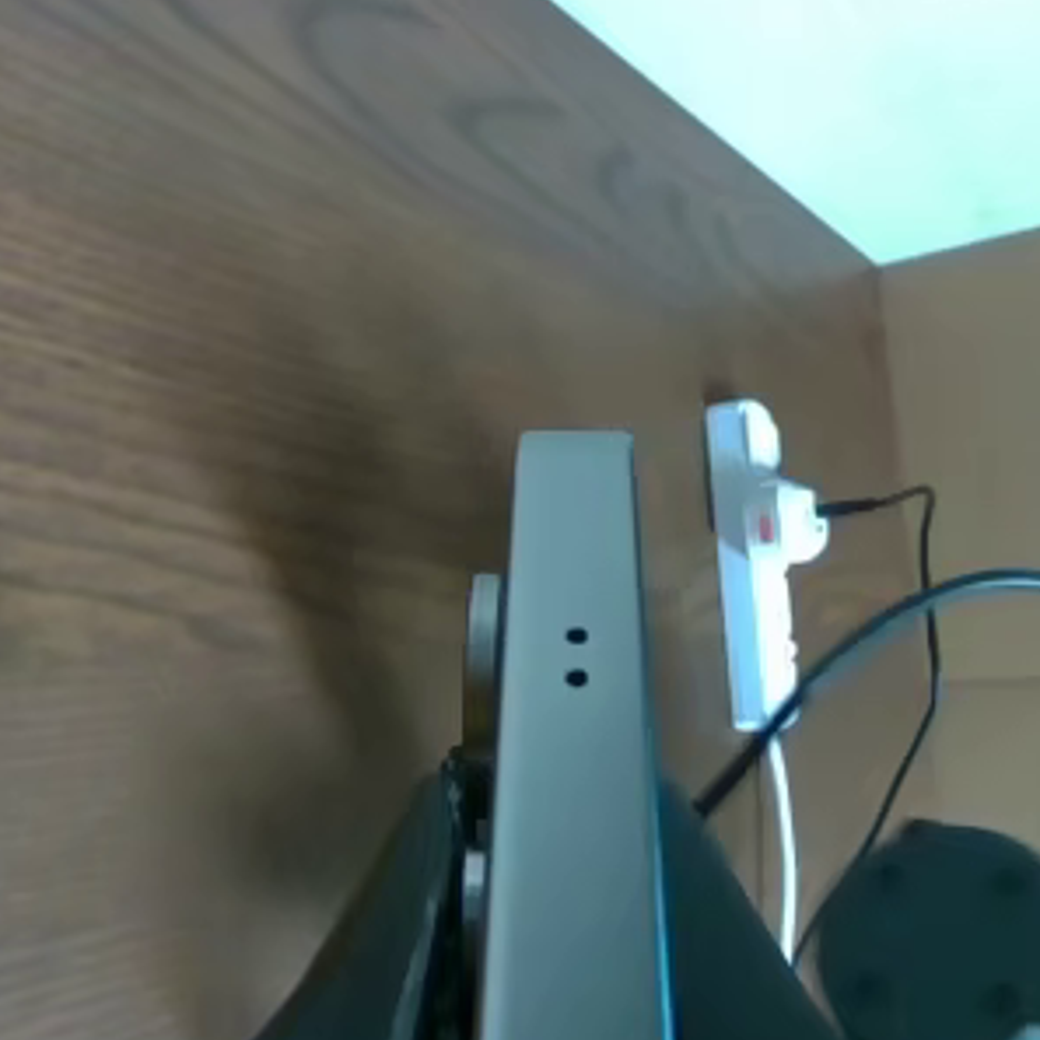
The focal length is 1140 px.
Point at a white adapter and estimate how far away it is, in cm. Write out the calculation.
Position in the image: (768, 523)
Edge pixels: (757, 405), (788, 694)
Span in the image = √((788 - 757)² + (694 - 405)²) = 291 px
True span ≈ 18.4 cm
Depth = focal length × true span / span in the image = 1140 × 18.4 / 291 = 72.1 cm
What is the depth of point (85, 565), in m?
0.338
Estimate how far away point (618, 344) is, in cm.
65.2
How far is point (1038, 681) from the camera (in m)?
1.032
